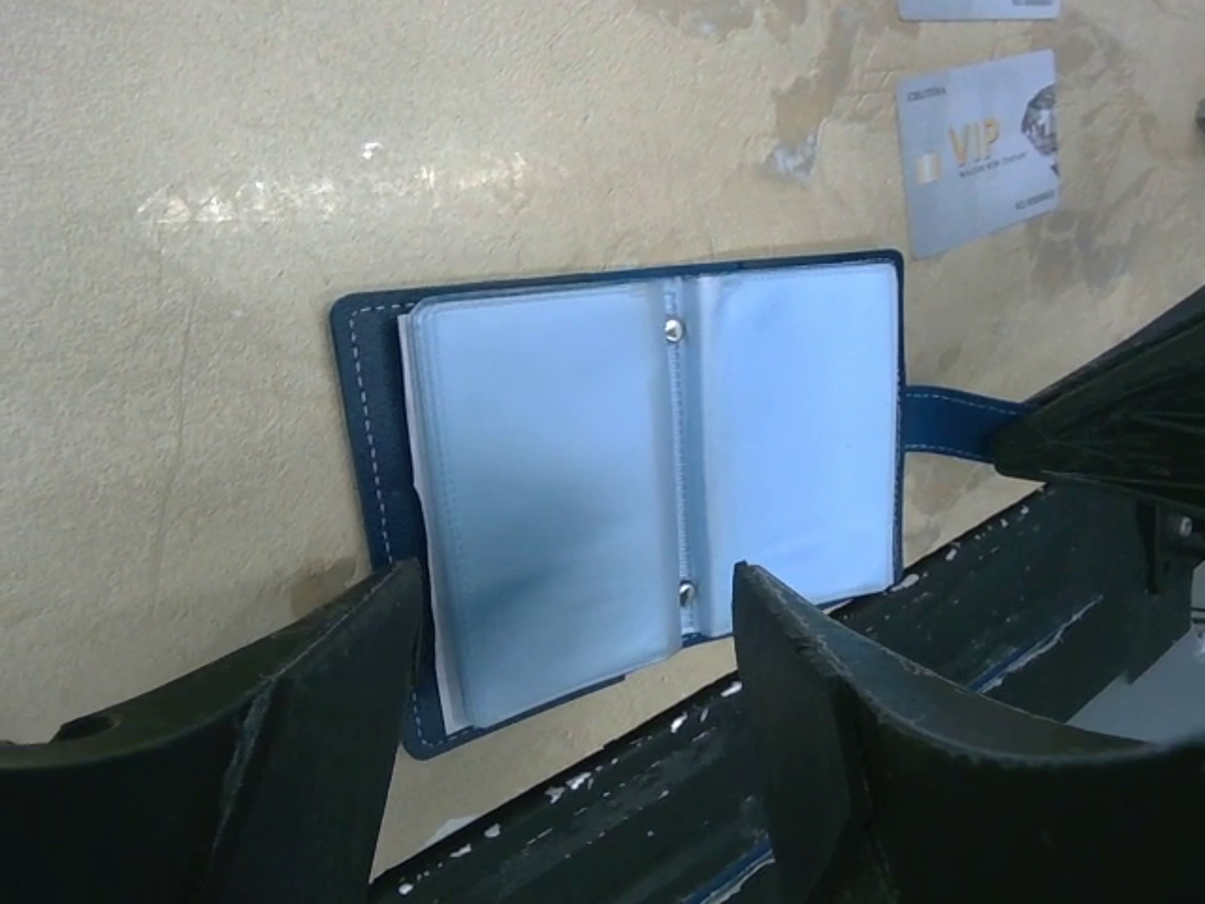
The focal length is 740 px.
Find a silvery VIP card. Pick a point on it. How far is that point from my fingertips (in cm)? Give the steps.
Where the fingertips would meet: pixel (573, 579), depth ≈ 14.8 cm
Silvery VIP card: pixel (976, 123), depth ≈ 23.7 cm
Ahead = object depth - fingertip depth = 23.7 - 14.8 = 8.9 cm
Right of the fingertips ≈ 12.6 cm
Down from the fingertips ≈ -13.4 cm
Straight-line distance = √(ahead² + right² + down²) = √(8.9² + 12.6² + (-13.4)²) = 20.4 cm
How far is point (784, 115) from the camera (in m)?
0.195
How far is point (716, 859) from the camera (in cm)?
22.3
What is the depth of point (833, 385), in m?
0.201
